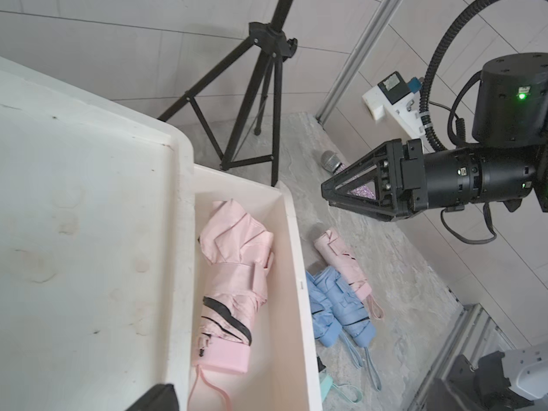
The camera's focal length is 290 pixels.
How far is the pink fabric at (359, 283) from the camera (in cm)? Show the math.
True size ≈ 21.6 cm
Edges: (322, 234), (383, 315)
Apparent size = √((383 - 322)² + (315 - 234)²) = 101 px
Depth = focal length · true size / apparent size = 290 · 21.6 / 101 = 62.0 cm
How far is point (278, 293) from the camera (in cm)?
33.8
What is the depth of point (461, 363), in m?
0.664
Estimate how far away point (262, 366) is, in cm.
31.4
